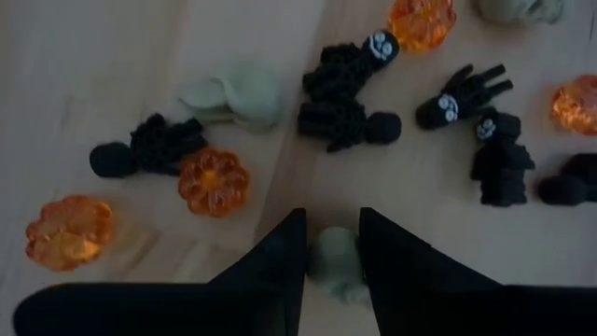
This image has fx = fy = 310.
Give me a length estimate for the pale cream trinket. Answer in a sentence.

It's 2.4 cm long.

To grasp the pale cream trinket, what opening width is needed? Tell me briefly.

Maybe 1.7 cm.

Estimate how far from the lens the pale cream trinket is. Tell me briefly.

Maybe 9.2 cm.

